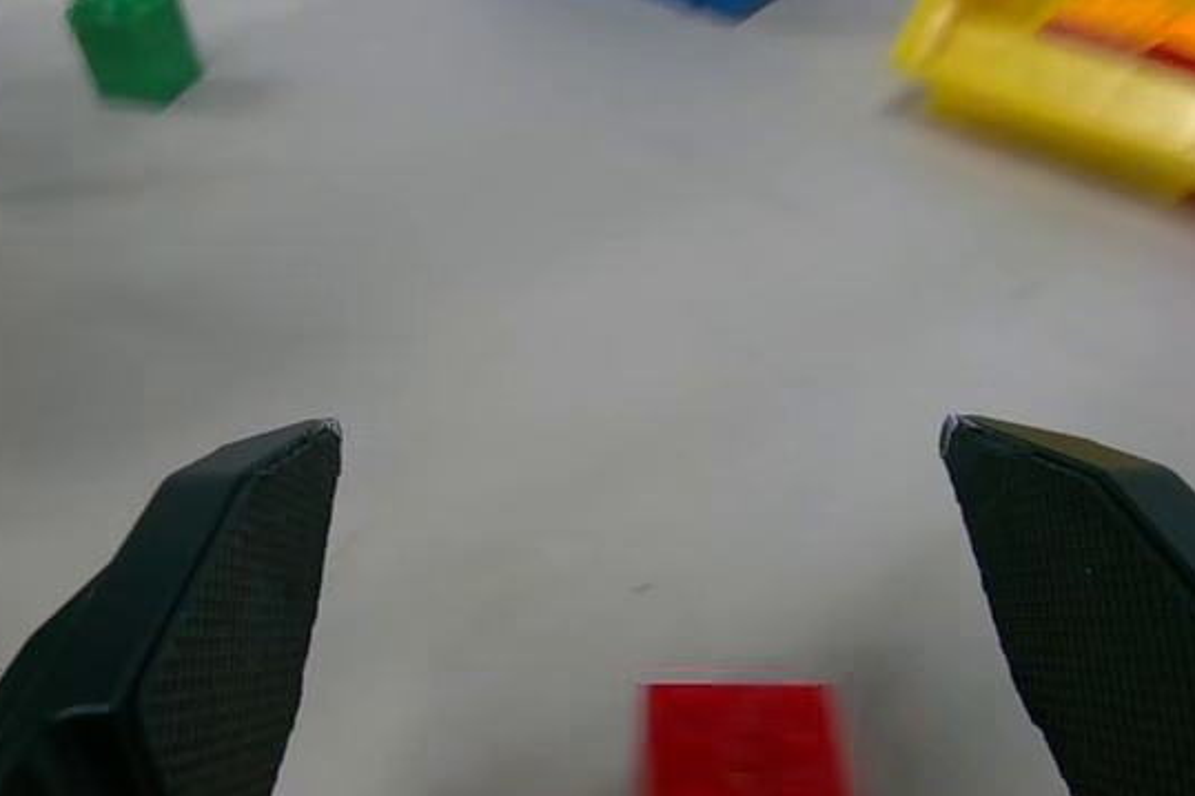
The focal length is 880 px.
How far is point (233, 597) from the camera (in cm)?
7.0
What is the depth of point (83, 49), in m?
0.329
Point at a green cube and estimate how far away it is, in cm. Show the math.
Pixel: (129, 21)
Opposite edges: (86, 60), (184, 20)
Span in pixels = √((184 − 86)² + (60 − 20)²) = 106 px
Actual span ≈ 4.0 cm
Distance = focal length × actual span ÷ span in pixels = 880 × 4.0 ÷ 106 = 33.2 cm
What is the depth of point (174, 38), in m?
0.339
